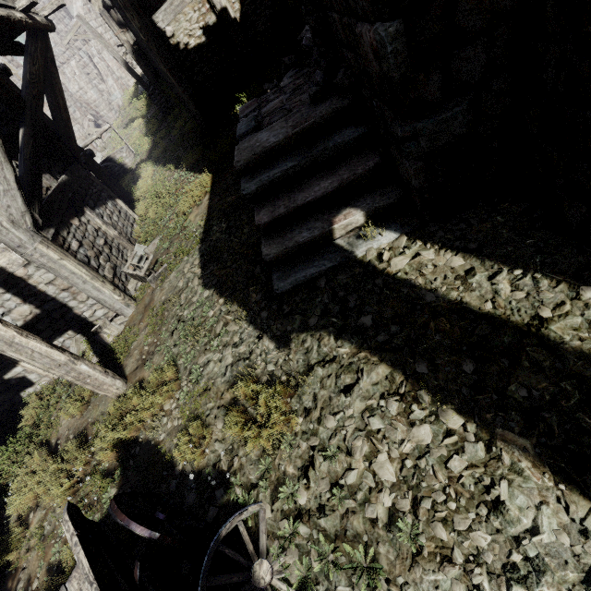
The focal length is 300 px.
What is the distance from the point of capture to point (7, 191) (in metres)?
5.26

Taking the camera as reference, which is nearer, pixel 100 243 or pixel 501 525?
pixel 501 525

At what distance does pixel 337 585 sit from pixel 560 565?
68.3 inches

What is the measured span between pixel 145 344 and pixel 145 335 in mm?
242

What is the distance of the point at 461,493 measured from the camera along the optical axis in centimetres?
254

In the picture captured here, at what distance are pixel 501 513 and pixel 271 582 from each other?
7.07 ft

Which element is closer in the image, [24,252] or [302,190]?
[302,190]

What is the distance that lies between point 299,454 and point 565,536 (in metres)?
2.29

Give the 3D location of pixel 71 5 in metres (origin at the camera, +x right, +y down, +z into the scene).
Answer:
(-22.15, -28.73, 29.23)

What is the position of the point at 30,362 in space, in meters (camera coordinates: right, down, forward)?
(-4.20, 1.06, 4.69)

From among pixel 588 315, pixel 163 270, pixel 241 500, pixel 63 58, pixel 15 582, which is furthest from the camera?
pixel 63 58

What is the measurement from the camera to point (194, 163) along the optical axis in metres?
10.3

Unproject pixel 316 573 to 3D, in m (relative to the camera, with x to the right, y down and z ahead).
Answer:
(0.19, 2.60, 2.76)

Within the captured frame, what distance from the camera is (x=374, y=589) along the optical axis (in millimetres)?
2506

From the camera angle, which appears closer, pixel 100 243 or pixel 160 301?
pixel 160 301

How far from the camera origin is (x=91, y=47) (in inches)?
946

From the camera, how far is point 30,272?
6.06 m

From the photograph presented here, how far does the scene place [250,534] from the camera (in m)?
3.21

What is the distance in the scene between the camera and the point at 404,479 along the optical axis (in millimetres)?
2785

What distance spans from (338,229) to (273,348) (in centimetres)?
209

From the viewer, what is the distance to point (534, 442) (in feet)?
8.11

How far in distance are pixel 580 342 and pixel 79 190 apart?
11.1 meters

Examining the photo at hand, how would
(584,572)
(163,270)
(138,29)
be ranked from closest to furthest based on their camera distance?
(584,572), (163,270), (138,29)
